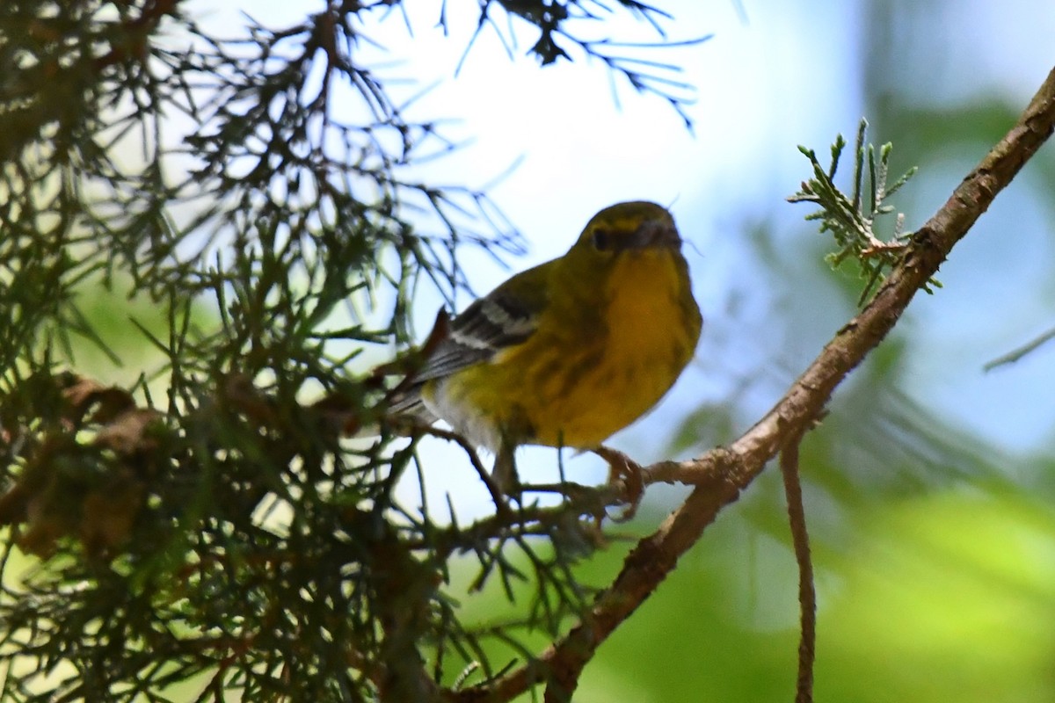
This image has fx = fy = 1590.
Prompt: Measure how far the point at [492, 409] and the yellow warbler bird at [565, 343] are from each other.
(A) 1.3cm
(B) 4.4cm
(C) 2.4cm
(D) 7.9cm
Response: (C)

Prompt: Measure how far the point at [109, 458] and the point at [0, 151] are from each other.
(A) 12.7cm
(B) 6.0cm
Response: (B)

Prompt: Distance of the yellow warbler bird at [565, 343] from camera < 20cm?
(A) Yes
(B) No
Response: (B)

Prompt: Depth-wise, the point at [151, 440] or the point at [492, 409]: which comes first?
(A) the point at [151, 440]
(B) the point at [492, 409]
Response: (A)

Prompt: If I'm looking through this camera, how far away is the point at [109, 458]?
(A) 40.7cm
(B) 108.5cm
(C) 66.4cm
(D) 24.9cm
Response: (D)

